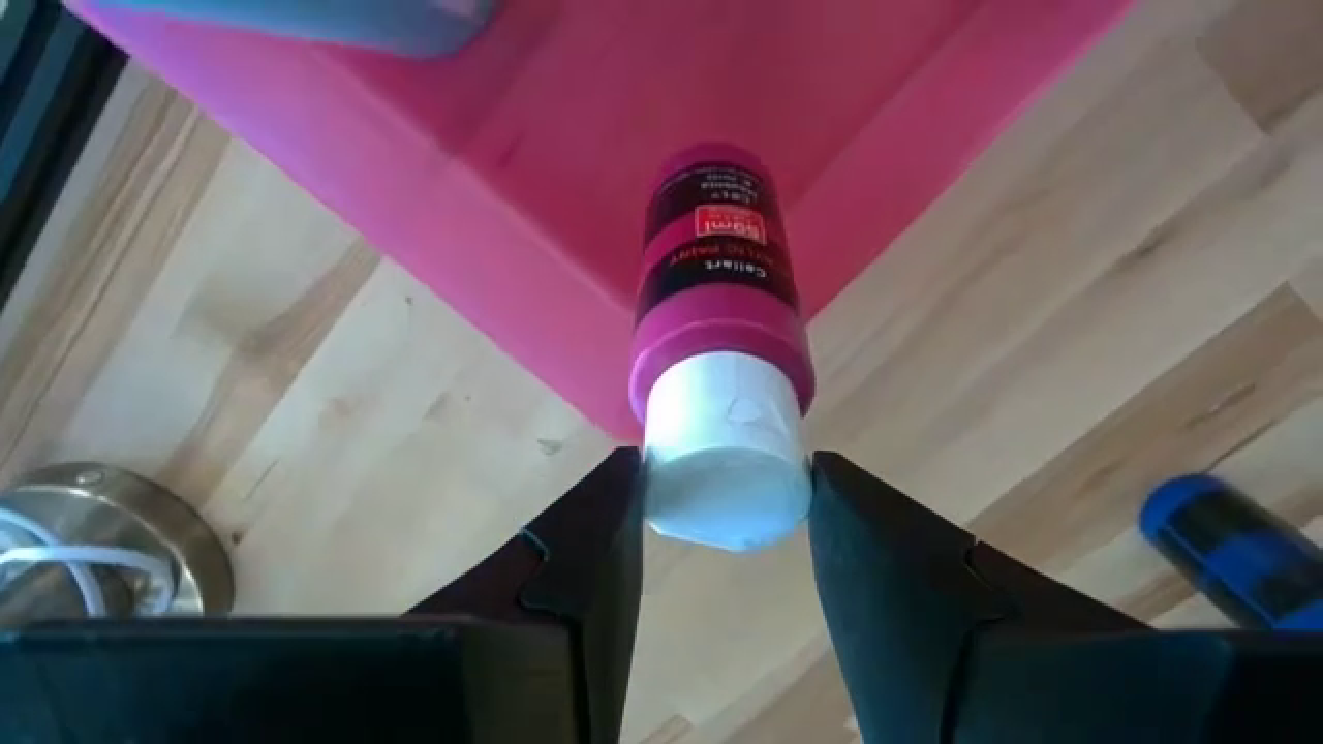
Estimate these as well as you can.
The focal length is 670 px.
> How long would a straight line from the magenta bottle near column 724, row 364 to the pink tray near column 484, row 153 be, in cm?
13.9
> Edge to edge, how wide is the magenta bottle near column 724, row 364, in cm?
3.0
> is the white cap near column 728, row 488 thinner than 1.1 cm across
no
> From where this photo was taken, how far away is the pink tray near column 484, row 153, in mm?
210
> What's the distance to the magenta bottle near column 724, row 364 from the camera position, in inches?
4.3
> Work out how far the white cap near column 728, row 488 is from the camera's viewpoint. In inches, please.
3.9
